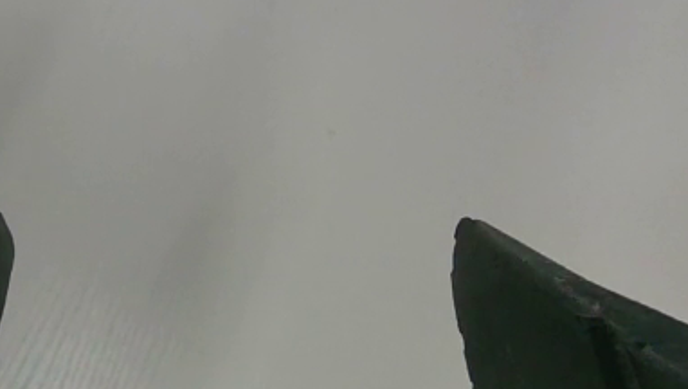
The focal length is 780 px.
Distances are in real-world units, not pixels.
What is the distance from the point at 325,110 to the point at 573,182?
0.163 metres

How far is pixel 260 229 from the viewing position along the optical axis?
0.314 m

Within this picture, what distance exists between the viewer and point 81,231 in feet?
0.882

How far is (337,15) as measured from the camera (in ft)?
1.127

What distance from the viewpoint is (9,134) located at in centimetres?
25.5

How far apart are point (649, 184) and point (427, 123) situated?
0.170 metres

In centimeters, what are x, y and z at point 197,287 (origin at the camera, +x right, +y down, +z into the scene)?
(-5.7, 3.5, 29.6)

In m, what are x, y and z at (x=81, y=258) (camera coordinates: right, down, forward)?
(-0.093, 0.023, 0.269)

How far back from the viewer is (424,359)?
14.30 inches

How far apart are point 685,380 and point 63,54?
23.8 cm

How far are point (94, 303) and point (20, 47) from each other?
94mm

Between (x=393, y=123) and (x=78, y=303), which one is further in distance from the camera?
(x=393, y=123)

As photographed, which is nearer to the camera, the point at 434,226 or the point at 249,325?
the point at 249,325

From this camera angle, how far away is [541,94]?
1.384 feet

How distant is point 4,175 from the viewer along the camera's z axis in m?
0.253

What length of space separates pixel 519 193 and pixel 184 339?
0.641 ft

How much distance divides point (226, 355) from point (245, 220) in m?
0.053

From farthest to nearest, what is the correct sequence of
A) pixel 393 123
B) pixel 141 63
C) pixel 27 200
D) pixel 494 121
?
pixel 494 121 > pixel 393 123 > pixel 141 63 > pixel 27 200

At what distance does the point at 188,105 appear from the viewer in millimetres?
297

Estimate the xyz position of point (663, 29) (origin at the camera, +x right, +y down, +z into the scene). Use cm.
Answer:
(19.1, -10.1, 49.5)

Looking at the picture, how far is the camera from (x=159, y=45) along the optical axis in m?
0.291

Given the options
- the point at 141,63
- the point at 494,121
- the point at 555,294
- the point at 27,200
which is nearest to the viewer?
the point at 555,294
